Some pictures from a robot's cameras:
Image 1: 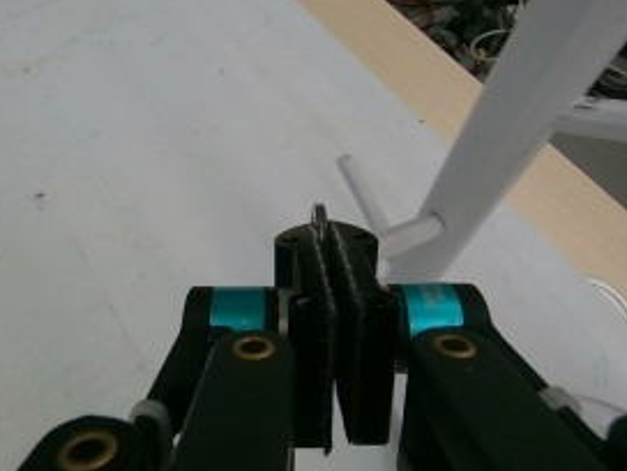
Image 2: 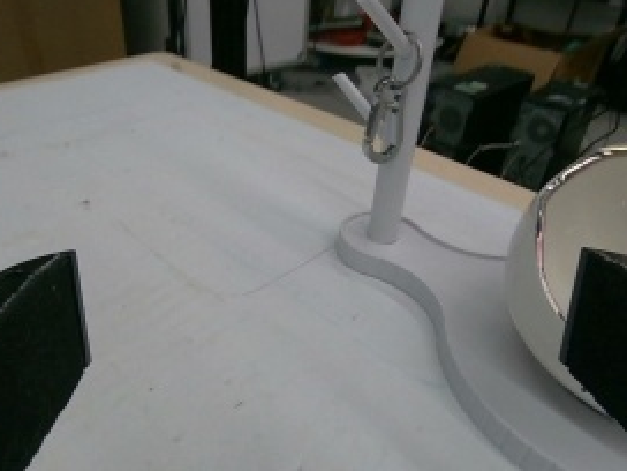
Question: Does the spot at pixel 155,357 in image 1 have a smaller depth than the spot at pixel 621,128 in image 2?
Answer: yes

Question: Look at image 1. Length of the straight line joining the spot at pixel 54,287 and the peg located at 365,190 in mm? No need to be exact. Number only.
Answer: 193

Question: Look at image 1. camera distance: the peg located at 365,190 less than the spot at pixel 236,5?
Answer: yes

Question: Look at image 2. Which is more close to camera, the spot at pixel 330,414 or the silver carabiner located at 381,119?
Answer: spot at pixel 330,414

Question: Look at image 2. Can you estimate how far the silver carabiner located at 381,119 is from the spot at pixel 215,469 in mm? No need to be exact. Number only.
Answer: 204

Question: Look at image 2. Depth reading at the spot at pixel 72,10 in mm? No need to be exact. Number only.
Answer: 1745

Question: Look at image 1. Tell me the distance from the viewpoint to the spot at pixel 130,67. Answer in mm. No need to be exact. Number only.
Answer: 363

